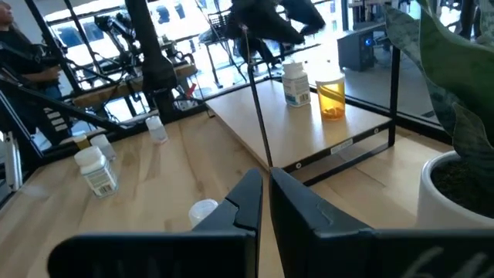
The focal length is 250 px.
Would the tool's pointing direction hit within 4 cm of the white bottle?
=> No
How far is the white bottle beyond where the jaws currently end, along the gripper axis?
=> Approximately 35.5 cm
